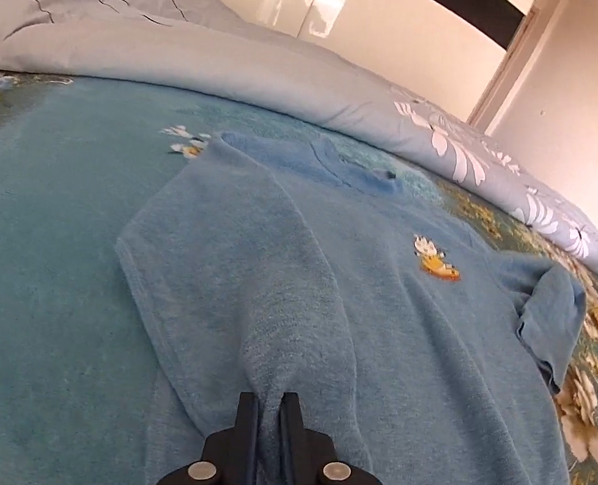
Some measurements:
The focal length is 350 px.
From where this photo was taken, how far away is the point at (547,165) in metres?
2.30 m.
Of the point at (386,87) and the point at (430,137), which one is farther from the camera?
The point at (386,87).
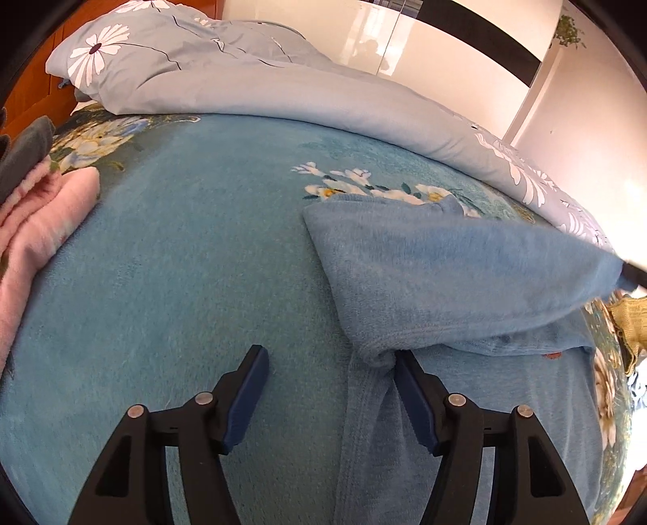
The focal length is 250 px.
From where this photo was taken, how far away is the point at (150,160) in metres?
0.20 m.
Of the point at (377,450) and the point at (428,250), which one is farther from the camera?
The point at (428,250).
